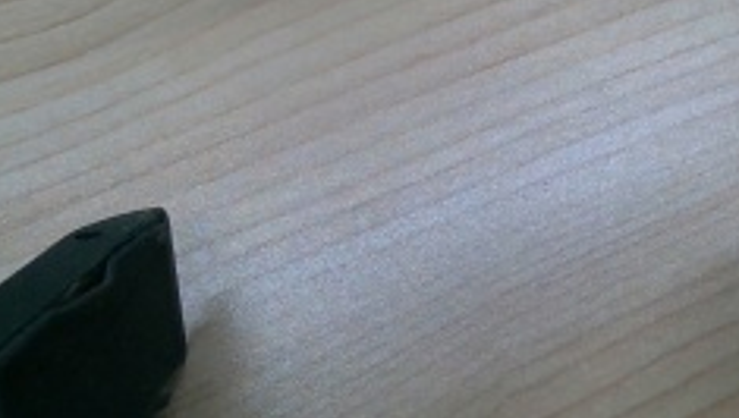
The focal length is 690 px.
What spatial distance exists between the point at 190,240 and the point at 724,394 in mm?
83

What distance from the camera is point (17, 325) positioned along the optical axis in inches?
2.55

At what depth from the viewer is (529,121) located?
4.53 inches

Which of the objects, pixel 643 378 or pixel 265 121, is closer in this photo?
pixel 643 378

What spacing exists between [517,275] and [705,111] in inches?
1.80

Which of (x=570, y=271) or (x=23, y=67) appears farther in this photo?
(x=23, y=67)

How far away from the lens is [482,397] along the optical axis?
96mm

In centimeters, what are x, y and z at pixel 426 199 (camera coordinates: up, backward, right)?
(0.2, -11.0, 0.9)

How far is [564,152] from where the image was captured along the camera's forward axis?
0.367 ft

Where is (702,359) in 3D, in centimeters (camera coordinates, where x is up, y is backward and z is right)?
(-2.2, -9.5, 4.8)

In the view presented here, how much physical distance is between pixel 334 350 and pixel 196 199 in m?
0.03

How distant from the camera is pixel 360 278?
105mm

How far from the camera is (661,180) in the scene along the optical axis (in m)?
0.11

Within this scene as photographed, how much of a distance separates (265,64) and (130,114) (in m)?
0.03

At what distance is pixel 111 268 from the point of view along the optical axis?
0.07 m

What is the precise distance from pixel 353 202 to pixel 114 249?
0.04 meters

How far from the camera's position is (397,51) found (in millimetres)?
123

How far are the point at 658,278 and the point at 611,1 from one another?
0.06m

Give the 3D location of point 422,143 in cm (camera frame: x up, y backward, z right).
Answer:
(1.1, -11.5, 0.9)

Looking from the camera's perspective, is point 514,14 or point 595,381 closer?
point 595,381

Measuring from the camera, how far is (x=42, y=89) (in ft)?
0.41
